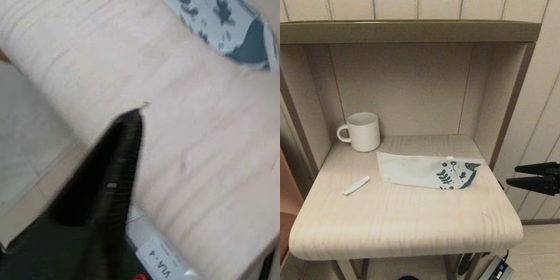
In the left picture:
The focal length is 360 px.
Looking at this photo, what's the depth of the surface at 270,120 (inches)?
The surface at 270,120 sits 8.2in from the camera.
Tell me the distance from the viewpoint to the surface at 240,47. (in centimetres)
In camera coordinates, the surface at 240,47 has a depth of 22.0cm.
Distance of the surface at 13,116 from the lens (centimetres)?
The surface at 13,116 lies at roughly 162.3cm from the camera.
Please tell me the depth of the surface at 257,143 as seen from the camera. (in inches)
Measured from the camera, the surface at 257,143 is 8.1in away.
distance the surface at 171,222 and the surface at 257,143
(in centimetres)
In the real scene, the surface at 171,222 and the surface at 257,143 are separated by 6.9cm, point to point.
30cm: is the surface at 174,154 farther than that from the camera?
nope
